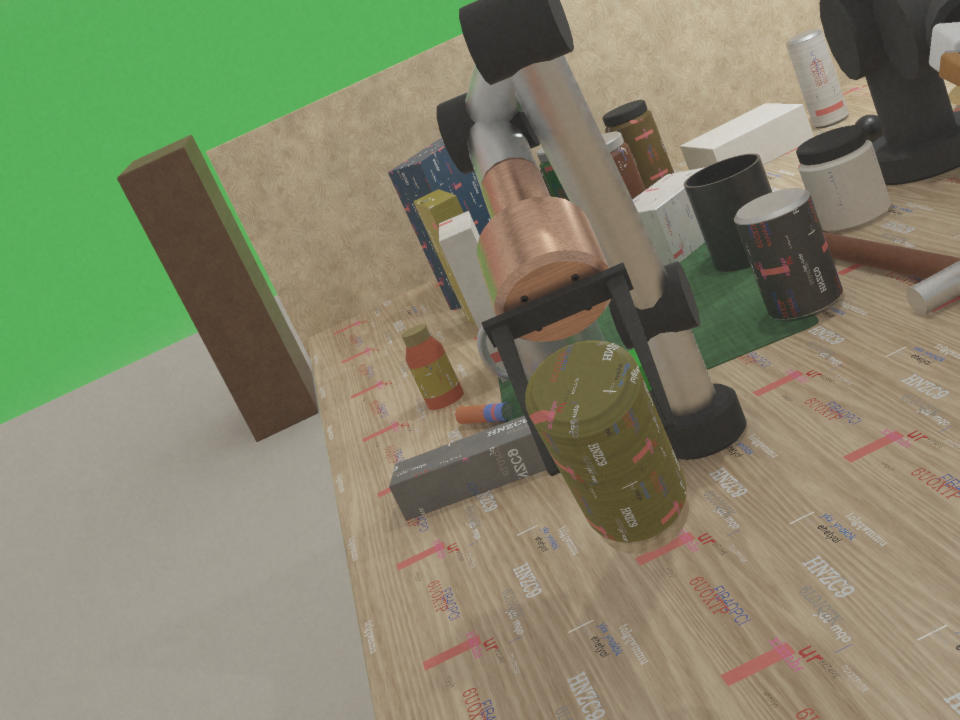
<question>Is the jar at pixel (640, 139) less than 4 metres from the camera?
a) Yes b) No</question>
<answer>a)</answer>
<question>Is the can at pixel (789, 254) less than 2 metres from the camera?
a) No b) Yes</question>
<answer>b)</answer>
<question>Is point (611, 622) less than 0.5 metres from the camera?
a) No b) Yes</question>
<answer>a)</answer>
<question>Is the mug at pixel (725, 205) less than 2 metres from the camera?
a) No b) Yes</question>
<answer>b)</answer>
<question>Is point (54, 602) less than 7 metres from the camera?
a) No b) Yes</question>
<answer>b)</answer>
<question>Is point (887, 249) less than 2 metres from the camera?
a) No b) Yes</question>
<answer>b)</answer>
